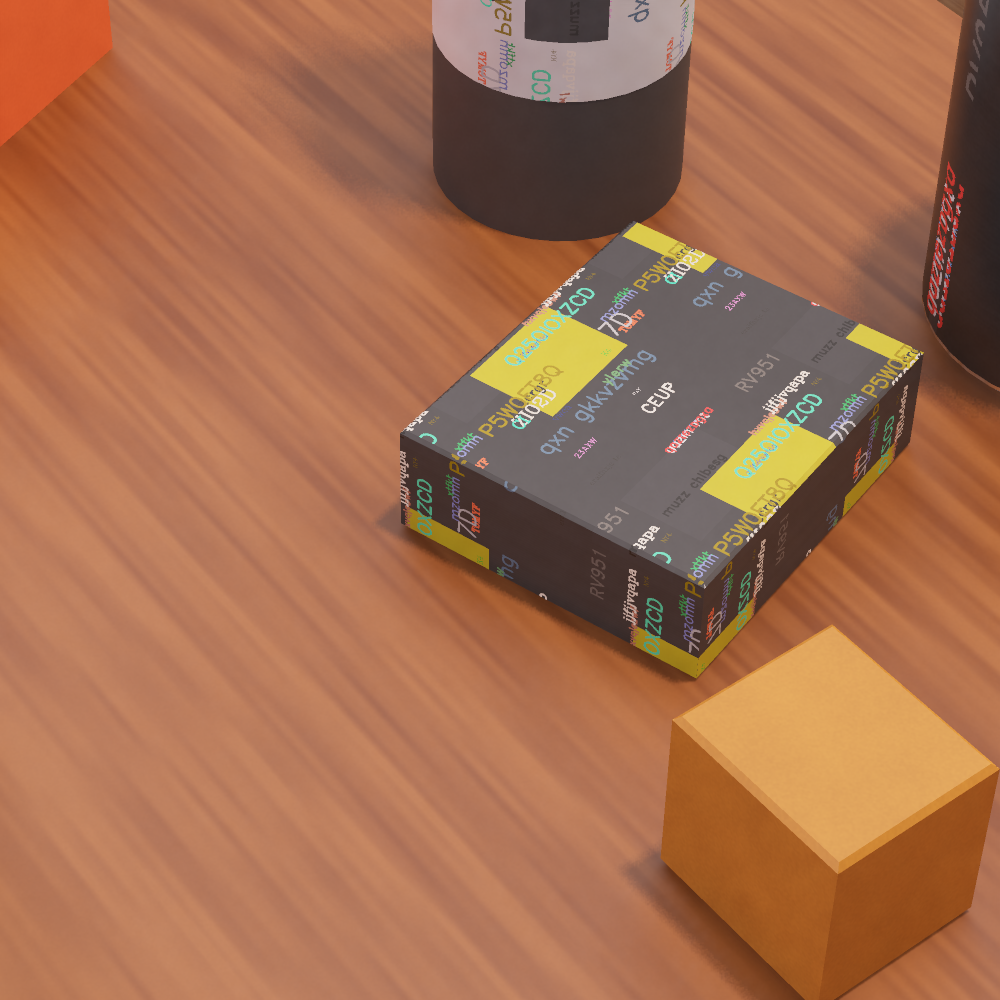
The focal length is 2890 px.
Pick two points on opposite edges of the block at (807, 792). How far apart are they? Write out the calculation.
True size ≈ 6.2 cm
Edge pixels: (710, 697), (943, 925)
Size in the image = sqrt((943 - 710)^2 + (925 - 697)^2) = 326 px
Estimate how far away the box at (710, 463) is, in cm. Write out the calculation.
True size ≈ 8.0 cm
Edge pixels: (493, 349), (832, 527)
Size in the image = sqrt((832 - 493)^2 + (527 - 349)^2) = 383 px
Depth = focal length * true size / size in the image = 2890 * 8.0 / 383 = 60.4 cm
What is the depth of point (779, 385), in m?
0.597
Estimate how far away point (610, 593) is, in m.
0.575
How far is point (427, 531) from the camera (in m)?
0.600
